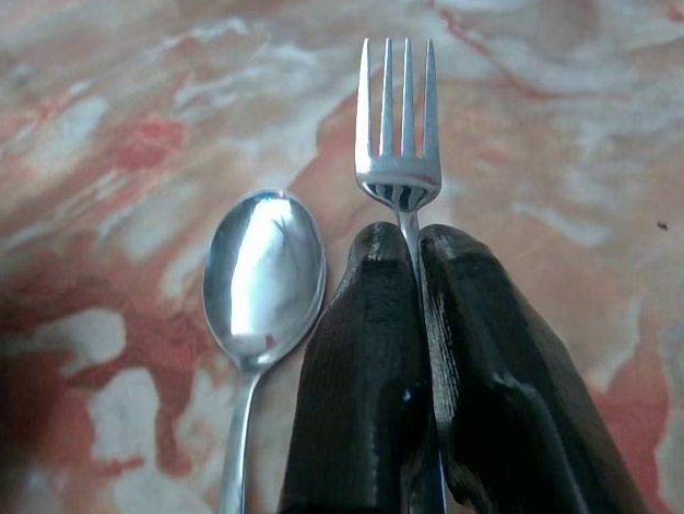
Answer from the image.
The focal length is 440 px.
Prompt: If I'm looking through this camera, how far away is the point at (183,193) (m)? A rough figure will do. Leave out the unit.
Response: 0.18

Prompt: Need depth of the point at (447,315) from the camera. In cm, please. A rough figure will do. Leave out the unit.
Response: 7

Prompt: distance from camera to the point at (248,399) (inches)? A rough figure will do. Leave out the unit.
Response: 5

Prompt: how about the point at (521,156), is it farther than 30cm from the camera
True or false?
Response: false

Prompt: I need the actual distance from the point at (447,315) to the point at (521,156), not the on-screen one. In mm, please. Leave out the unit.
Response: 116

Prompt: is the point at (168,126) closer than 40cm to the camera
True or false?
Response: true

